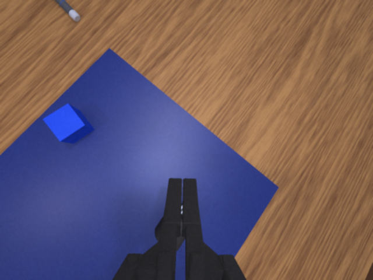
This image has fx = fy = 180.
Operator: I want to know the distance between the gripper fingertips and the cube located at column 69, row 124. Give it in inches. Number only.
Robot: 4.8
